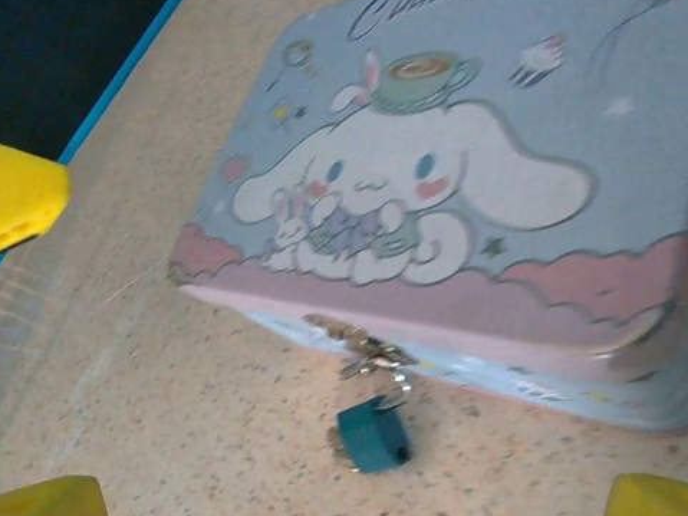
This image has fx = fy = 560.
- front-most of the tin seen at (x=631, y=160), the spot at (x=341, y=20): the tin seen at (x=631, y=160)
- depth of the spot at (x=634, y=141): 12.1 cm
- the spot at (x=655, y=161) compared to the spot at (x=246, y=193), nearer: the spot at (x=655, y=161)
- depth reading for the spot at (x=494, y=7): 17.0 cm
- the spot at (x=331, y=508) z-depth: 20.9 cm
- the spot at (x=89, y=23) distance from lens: 64.9 cm
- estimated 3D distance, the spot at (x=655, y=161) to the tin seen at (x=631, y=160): 0.5 cm
